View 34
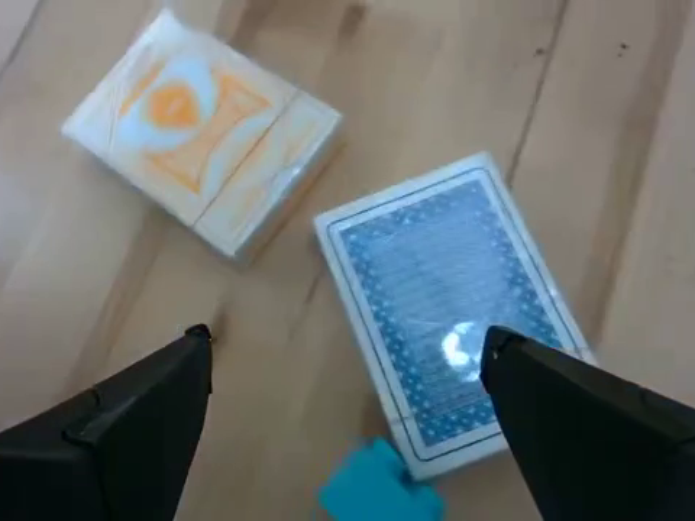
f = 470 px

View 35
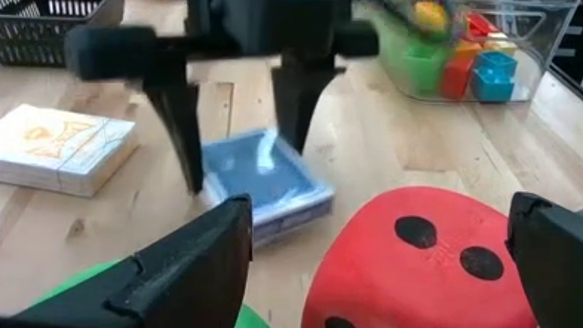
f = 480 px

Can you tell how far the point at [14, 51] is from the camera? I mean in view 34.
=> 20.6 cm
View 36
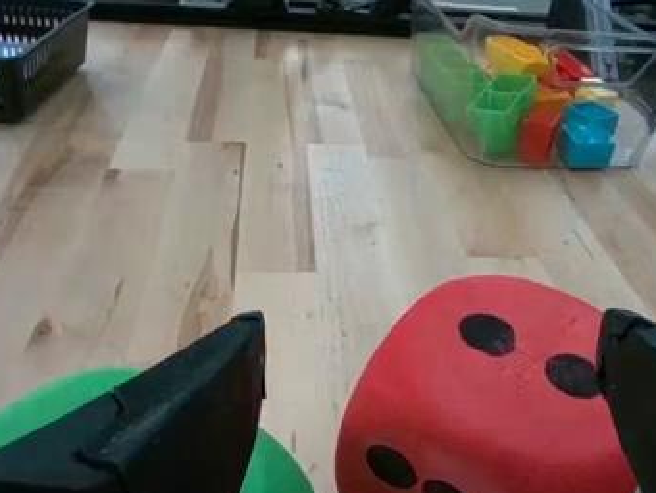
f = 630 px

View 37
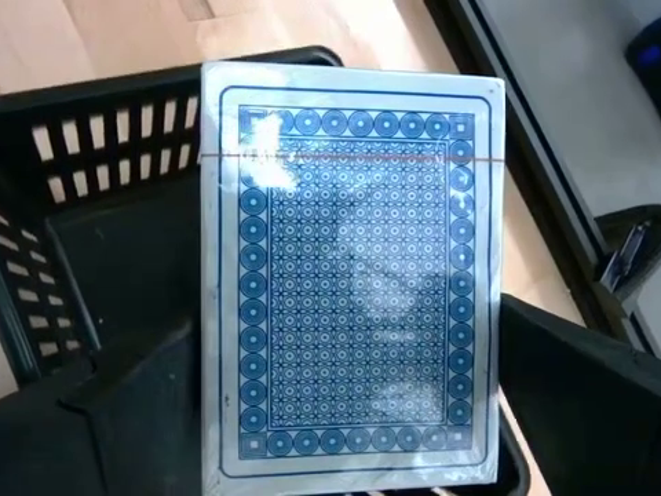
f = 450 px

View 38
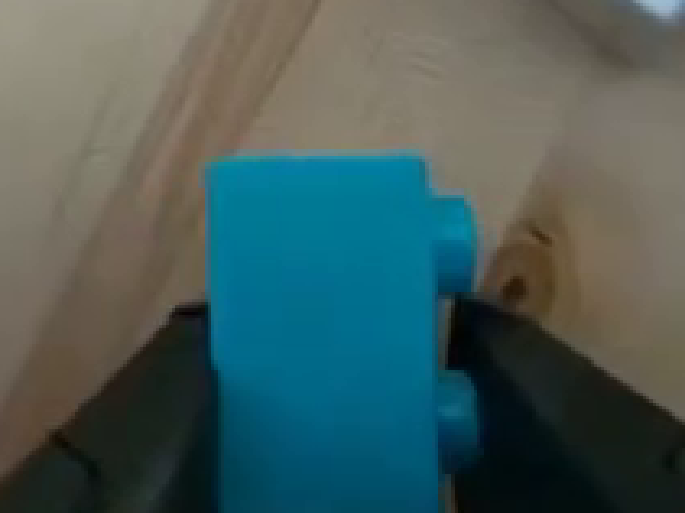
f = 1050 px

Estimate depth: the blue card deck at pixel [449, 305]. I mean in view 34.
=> 15.2 cm
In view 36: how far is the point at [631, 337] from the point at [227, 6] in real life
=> 67.0 cm
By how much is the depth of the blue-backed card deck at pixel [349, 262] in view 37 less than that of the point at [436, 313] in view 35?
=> 6.2 cm
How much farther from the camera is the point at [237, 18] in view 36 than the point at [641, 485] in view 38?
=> 61.7 cm
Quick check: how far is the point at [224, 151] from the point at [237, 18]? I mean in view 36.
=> 30.0 cm
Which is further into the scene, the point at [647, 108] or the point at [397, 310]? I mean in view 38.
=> the point at [647, 108]
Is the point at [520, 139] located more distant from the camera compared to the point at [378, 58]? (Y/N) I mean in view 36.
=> N
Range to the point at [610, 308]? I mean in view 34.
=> 17.1 cm
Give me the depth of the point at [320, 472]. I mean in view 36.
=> 23.9 cm
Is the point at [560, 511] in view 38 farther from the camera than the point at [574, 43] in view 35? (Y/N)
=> N
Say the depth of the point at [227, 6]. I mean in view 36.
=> 68.3 cm
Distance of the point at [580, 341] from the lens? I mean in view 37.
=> 8.1 cm
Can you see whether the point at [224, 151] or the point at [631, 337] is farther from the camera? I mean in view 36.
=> the point at [224, 151]
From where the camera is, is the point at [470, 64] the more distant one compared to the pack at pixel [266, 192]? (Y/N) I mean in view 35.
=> Y
